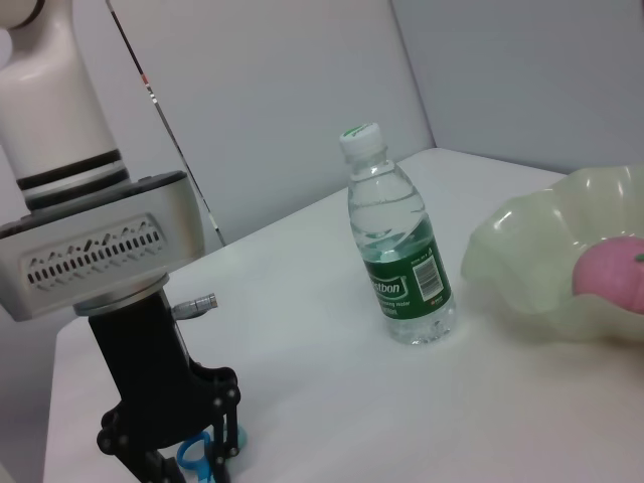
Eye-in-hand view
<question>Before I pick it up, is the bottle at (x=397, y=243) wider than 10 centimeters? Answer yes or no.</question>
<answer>No</answer>
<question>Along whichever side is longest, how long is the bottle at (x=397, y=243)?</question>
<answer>About 18.1 centimeters</answer>
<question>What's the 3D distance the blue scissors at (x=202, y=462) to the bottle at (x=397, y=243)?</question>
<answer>About 21.6 centimeters</answer>
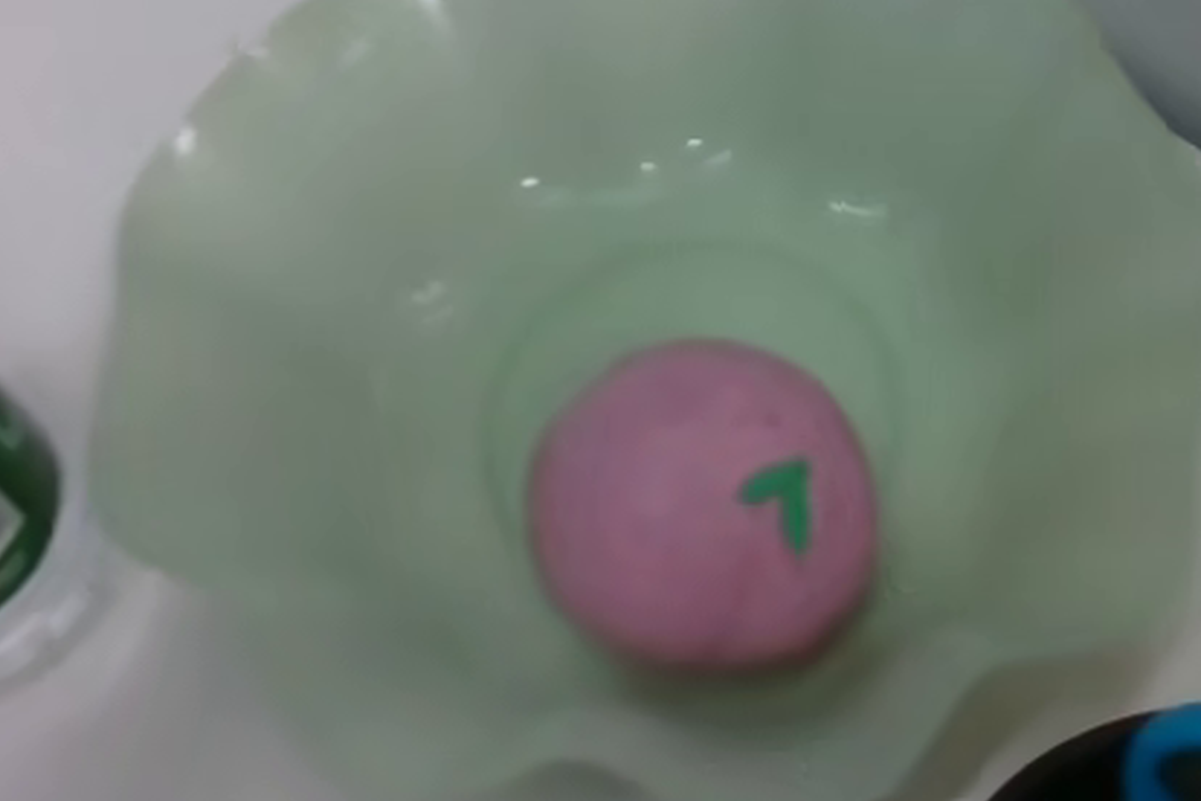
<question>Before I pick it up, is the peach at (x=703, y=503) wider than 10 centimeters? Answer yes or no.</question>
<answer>No</answer>
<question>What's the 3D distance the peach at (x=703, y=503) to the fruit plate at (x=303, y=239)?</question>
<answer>About 12.0 centimeters</answer>
